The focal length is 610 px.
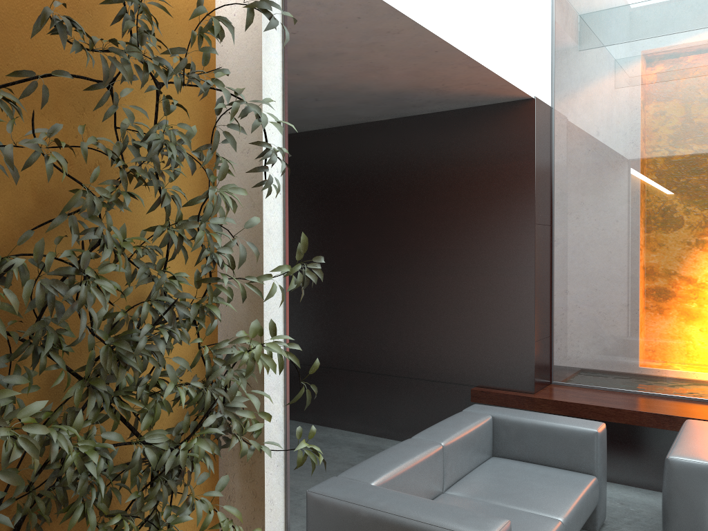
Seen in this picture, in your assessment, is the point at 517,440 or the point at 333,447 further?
the point at 333,447

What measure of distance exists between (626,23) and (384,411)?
156 inches

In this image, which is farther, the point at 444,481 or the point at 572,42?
the point at 572,42

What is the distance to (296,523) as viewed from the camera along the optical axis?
157 inches

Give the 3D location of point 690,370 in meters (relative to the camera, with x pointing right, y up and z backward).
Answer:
(2.62, -0.82, -4.77)

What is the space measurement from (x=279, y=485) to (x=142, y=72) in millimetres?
1599

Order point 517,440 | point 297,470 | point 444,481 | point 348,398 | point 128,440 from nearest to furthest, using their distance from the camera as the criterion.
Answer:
point 128,440, point 444,481, point 517,440, point 297,470, point 348,398

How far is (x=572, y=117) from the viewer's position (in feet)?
17.2

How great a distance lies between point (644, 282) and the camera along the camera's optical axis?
16.2ft

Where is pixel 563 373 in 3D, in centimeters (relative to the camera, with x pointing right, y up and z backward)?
(182, -93, -532)

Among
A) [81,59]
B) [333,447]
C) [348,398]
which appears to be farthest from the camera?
[348,398]

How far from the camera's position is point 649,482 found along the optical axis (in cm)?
452

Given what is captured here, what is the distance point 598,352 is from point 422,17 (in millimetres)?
3221

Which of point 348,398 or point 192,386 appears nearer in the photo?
point 192,386

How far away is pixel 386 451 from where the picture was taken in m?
3.34

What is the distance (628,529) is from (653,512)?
38 centimetres

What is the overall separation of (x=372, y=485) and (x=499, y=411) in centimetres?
160

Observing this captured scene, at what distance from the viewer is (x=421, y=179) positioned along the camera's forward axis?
18.1ft

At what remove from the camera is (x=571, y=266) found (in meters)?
5.26

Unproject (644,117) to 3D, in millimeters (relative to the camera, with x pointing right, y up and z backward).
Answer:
(2329, 1185, -4923)

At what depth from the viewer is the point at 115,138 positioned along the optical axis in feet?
6.83

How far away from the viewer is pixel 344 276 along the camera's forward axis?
6.02m

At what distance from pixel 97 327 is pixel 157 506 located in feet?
2.23
